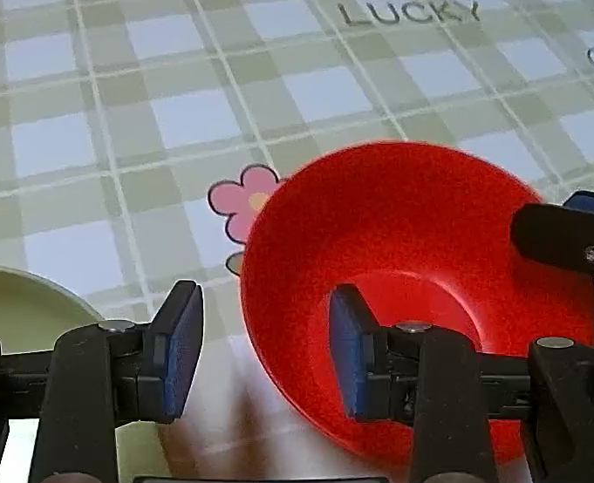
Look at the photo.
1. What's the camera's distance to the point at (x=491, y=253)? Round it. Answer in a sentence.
From where the picture was taken, the point at (x=491, y=253) is about 24 cm away.
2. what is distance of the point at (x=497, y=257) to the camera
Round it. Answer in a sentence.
From the lens, the point at (x=497, y=257) is about 24 cm away.
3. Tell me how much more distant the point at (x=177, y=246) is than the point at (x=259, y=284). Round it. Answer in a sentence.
The distance from the camera to the point at (x=177, y=246) exceeds that to the point at (x=259, y=284) by 6 cm.
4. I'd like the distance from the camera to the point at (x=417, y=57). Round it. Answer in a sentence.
Measured from the camera, the point at (x=417, y=57) is 34 cm away.
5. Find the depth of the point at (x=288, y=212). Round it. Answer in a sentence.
From where the picture was taken, the point at (x=288, y=212) is about 21 cm away.
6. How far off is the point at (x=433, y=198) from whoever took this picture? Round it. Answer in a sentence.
Judging by eye, the point at (x=433, y=198) is 24 cm from the camera.
